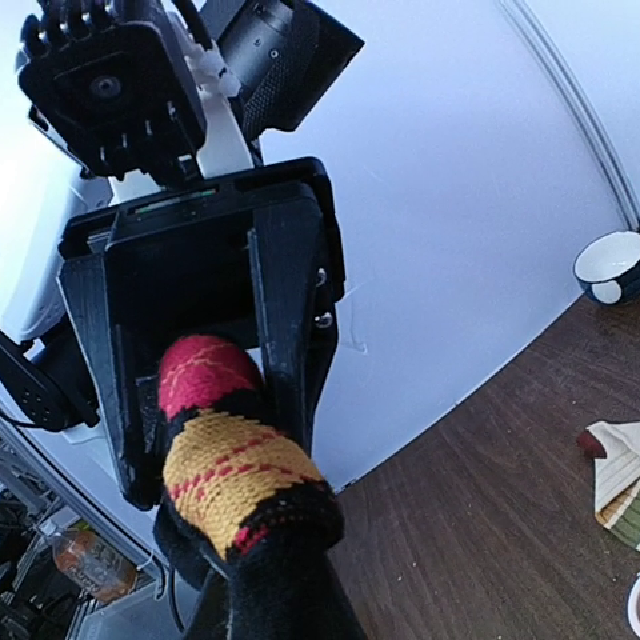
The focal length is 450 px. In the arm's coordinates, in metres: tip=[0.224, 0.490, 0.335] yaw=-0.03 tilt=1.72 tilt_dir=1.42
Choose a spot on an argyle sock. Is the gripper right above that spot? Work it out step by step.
Argyle sock: at (247, 492)
Spot straight below the gripper: below the image
Offset right in the image ≈ 0.013 m
Offset up in the image ≈ -0.014 m (measured in the arm's xy plane; from this camera angle, the point appears above the landing spot)
Image right, in the arm's axes = (cos(yaw), sin(yaw)) = (cos(-0.03), sin(-0.03)) = (1.000, -0.030)
Image up, in the arm's axes = (-sin(yaw), cos(yaw)) = (0.030, 1.000)
Move = offset right × image right + offset up × image up = 0.013 × (1.000, -0.030) + (-0.014) × (0.030, 1.000) = (0.013, -0.014) m
Target = tip + move = (0.224, 0.490) + (0.013, -0.014) = (0.237, 0.476) m
Distance to move = √(0.013² + (-0.014)²) = 0.019 m
Lined up (within 0.02 m)? 0.019 < 0.02, so yes
